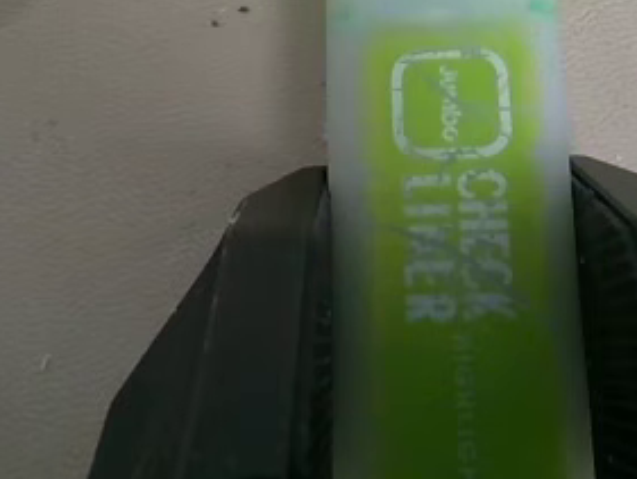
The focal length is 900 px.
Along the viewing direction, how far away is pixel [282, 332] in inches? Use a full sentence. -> Seen from the camera, pixel [282, 332] lies at a depth of 2.6 inches.
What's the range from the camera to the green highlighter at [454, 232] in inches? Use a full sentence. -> The distance from the camera to the green highlighter at [454, 232] is 3.3 inches.
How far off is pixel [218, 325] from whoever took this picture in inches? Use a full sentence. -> Pixel [218, 325] is at a depth of 2.7 inches.
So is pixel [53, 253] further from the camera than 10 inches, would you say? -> No
